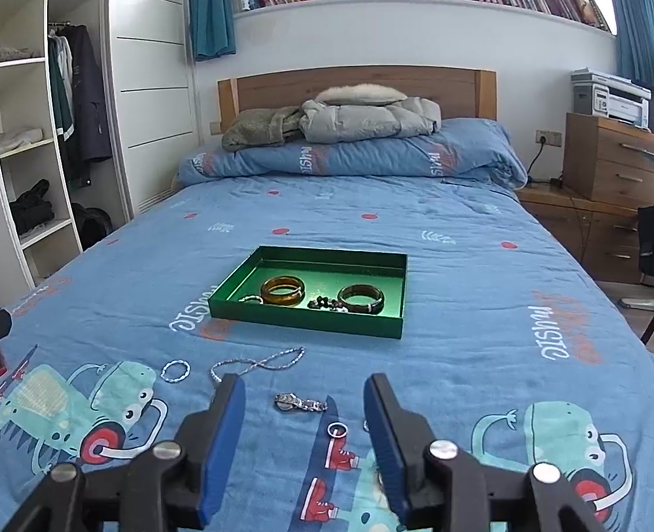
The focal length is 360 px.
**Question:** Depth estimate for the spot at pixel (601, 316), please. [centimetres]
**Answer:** About 50.4 cm

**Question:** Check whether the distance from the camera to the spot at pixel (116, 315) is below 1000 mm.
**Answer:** Yes

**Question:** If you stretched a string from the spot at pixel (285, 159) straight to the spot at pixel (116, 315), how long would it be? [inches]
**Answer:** About 43.5 in

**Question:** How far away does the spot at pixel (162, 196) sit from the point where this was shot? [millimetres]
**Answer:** About 1828 mm

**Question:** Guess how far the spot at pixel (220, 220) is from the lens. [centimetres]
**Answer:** About 102.0 cm

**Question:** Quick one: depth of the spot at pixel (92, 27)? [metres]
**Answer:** About 1.176 m

